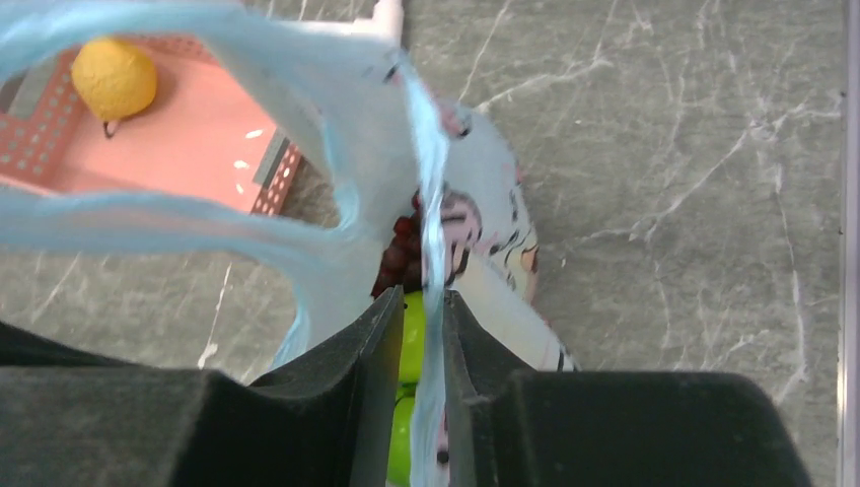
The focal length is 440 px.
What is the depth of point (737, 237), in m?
0.433
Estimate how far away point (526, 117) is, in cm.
47.3
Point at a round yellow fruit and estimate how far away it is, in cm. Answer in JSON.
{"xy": [115, 75], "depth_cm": 44.0}
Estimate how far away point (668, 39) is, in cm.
48.2
